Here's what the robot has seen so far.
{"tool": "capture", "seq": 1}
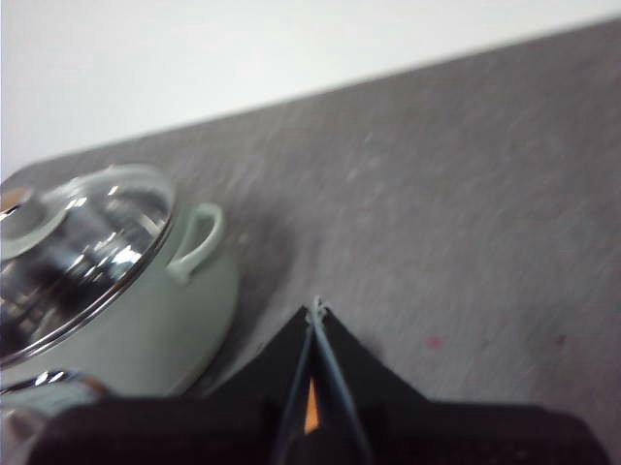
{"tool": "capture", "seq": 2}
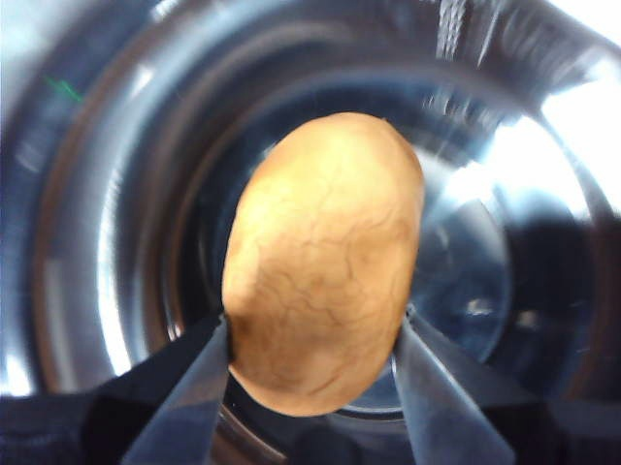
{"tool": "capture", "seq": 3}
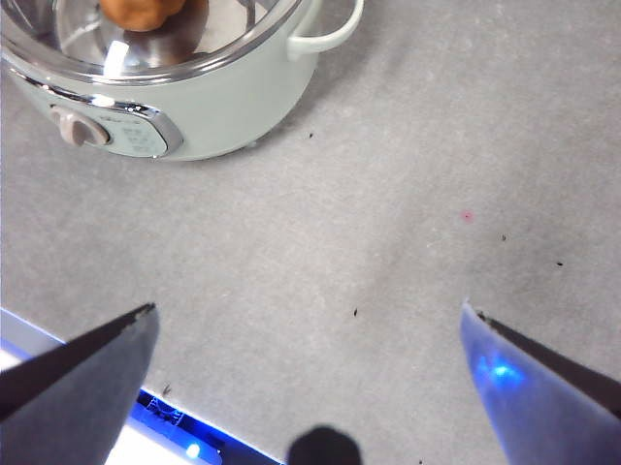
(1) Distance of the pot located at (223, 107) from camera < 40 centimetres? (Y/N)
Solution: Y
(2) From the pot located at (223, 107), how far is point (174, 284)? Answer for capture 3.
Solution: 15.8 centimetres
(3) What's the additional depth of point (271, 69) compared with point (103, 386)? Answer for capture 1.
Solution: 43.7 centimetres
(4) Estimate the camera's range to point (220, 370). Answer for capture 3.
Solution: 35.9 centimetres
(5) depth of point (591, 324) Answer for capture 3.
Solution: 38.4 centimetres
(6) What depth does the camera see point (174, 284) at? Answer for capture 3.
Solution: 37.3 centimetres
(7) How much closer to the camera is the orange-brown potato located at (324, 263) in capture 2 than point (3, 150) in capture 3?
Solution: 28.4 centimetres
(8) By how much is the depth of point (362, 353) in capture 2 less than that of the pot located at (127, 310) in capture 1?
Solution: 21.2 centimetres
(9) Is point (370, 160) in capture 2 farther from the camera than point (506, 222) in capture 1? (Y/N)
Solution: N
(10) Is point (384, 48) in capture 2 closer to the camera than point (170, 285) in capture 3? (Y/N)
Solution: Y
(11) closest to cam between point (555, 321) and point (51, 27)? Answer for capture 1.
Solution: point (555, 321)
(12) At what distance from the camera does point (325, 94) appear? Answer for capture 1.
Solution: 77.0 centimetres
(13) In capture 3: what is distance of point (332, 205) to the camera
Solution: 39.7 centimetres
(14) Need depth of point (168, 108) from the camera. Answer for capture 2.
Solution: 18.7 centimetres
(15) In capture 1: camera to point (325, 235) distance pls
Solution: 49.4 centimetres
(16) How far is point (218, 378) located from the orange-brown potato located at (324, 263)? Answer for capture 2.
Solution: 3.9 centimetres
